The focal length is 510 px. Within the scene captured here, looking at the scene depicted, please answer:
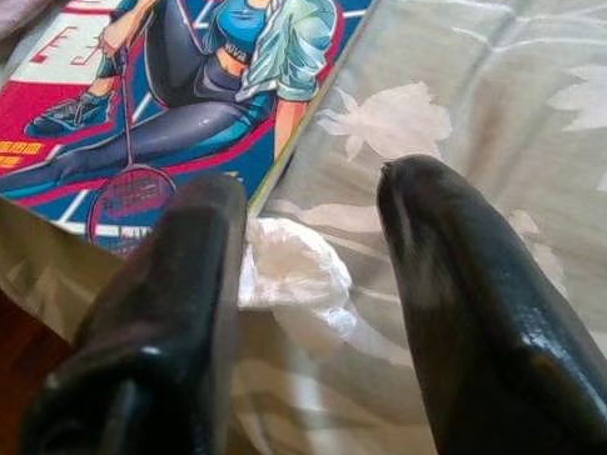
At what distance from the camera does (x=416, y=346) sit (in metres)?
0.096

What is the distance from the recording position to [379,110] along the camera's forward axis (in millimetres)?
213

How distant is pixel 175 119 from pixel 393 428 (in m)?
0.152

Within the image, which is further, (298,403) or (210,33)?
(210,33)

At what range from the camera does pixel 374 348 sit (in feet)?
0.604

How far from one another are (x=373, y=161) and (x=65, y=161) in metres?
0.133

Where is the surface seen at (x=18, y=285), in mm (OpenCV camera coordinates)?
(-143, 29, 251)

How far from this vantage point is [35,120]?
0.228 m

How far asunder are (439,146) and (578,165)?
0.176ft

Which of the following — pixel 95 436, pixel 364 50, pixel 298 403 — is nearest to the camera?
pixel 95 436

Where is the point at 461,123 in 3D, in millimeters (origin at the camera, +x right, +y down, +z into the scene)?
(66, -44, 207)

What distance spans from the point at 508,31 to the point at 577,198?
0.086 metres

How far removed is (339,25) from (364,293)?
120 mm

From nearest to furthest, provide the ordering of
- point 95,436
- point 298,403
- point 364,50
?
point 95,436 → point 298,403 → point 364,50

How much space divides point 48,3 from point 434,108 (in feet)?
0.658

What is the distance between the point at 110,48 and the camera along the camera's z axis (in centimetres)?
23.7

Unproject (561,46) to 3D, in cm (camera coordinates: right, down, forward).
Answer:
(11.3, -8.0, 21.7)

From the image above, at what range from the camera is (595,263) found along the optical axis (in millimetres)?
178

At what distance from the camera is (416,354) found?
0.319ft

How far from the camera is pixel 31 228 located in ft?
0.752

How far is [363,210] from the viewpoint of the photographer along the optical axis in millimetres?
198

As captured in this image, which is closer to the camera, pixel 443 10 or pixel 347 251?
pixel 347 251

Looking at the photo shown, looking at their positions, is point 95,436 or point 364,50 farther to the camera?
point 364,50
